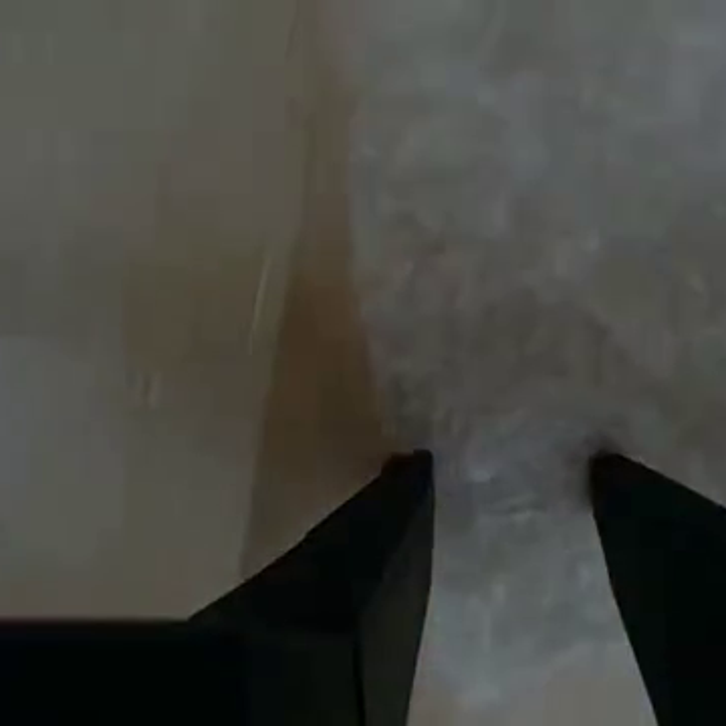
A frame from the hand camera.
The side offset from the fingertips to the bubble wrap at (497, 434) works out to 0.1 inches to the left.
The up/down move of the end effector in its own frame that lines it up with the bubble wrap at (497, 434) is 0.4 inches up.
